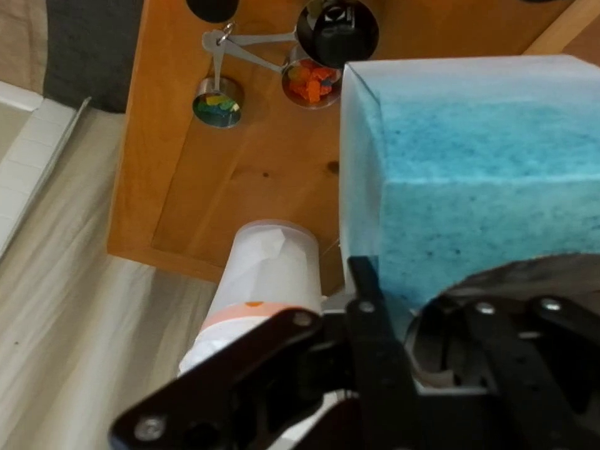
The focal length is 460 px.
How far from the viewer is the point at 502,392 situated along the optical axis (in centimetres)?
8.7

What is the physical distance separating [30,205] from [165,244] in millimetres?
681

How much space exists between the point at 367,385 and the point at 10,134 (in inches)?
69.38

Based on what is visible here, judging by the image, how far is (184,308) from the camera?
1.258m

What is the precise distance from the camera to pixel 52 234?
4.267 ft

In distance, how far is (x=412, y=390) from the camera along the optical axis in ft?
0.288

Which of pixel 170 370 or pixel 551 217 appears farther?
pixel 170 370

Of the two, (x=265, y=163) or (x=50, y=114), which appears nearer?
(x=265, y=163)

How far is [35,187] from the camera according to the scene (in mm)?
1394

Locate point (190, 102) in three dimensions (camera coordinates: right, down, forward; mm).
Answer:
(-145, -162, 607)

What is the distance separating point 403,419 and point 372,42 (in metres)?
0.451

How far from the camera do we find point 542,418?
78 mm

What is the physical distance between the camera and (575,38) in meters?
0.498

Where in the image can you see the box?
[517, 143]

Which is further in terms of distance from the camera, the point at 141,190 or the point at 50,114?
the point at 50,114

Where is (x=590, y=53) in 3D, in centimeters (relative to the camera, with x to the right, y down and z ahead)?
(32.1, -19.0, 51.2)

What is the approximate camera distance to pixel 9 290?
116.8cm

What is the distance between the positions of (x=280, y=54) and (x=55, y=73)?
1441 mm
